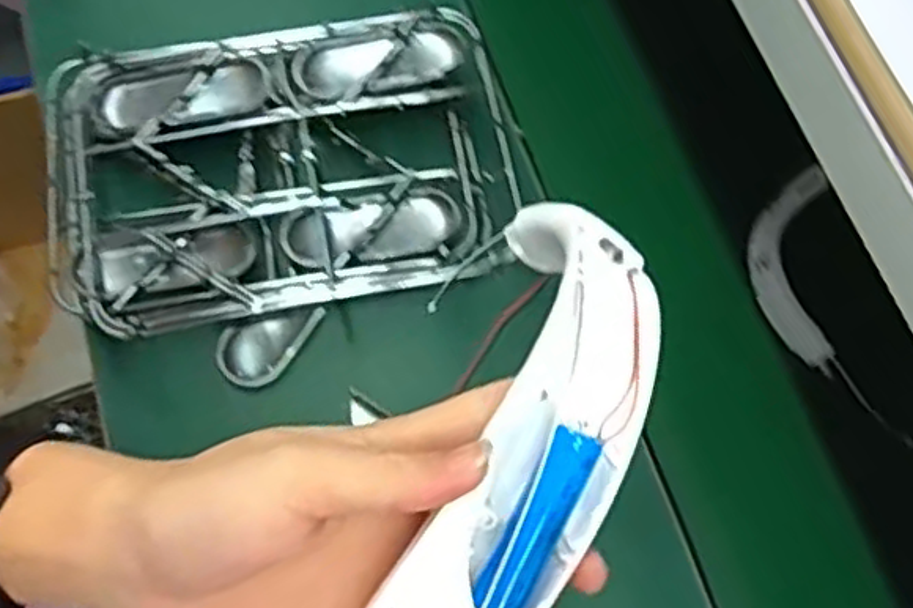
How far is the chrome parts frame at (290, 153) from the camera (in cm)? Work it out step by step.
Opposite edges: (48, 231), (532, 162)
Actual size: about 39.2 cm
Apparent size = sqrt((532 - 48)^2 + (231 - 162)^2) = 489 px
Focal length: about 910 px
Distance from the camera = focal length * actual size / apparent size = 910 * 39.2 / 489 = 72.9 cm
